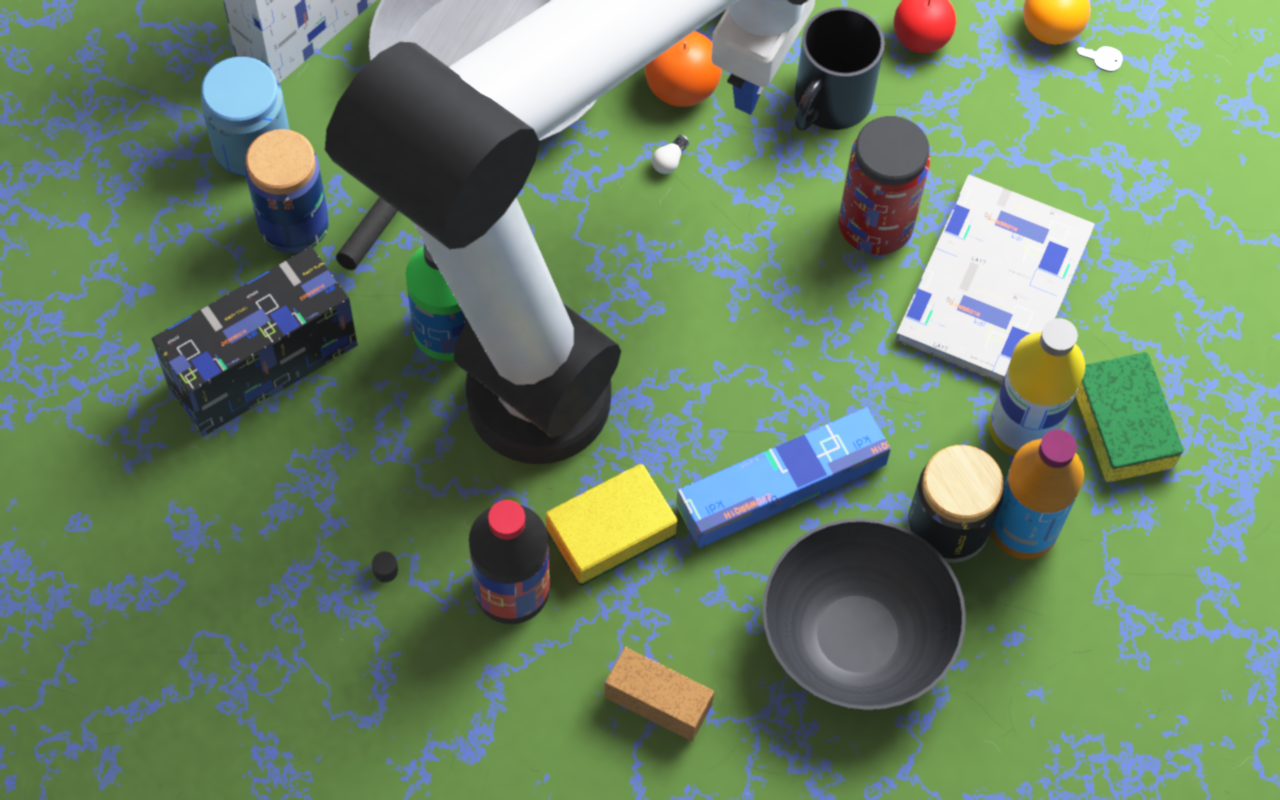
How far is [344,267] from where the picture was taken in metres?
2.261

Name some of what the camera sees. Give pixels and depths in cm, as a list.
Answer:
- box [256,340]: 218.3 cm
- key [1103,58]: 244.0 cm

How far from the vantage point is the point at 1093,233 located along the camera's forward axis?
7.737 feet

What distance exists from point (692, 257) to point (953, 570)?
39.2 cm

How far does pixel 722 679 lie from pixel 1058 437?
14.28 inches

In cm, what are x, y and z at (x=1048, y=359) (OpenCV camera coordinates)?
(35.1, -3.5, 211.4)

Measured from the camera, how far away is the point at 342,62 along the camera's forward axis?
7.947ft

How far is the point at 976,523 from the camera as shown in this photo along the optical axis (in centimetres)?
213.2

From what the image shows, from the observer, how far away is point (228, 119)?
7.458 feet

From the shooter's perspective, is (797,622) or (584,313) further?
(584,313)

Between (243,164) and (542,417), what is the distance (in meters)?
0.424

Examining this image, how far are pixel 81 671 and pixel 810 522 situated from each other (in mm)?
658

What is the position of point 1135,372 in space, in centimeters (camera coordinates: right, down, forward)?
(45.4, -2.5, 225.5)

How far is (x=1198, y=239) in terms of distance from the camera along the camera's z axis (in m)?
2.358

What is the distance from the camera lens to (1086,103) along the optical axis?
242.1cm

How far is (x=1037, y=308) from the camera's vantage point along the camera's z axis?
90.68 inches
